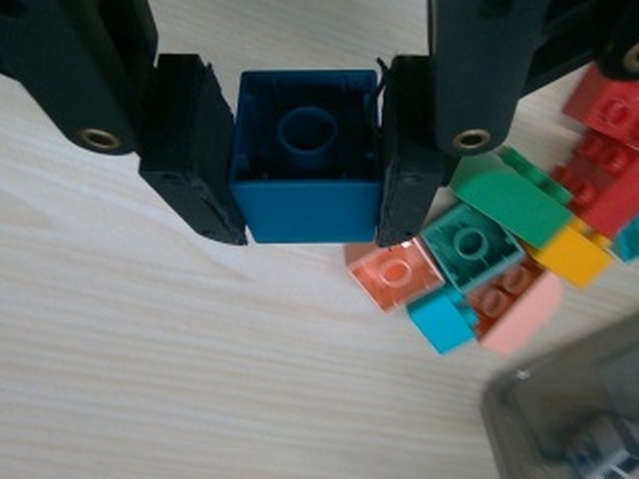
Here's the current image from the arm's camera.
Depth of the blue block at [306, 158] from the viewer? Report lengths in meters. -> 0.090
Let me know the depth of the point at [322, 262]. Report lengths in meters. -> 0.210
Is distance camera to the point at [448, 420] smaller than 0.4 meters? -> Yes.
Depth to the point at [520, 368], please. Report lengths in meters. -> 0.245
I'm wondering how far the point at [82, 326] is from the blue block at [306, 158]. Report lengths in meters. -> 0.190
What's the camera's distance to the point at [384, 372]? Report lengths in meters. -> 0.249
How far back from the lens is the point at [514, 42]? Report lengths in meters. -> 0.048
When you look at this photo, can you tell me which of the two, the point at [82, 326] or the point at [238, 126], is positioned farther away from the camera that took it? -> point at [82, 326]
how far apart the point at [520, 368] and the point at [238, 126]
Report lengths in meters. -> 0.227
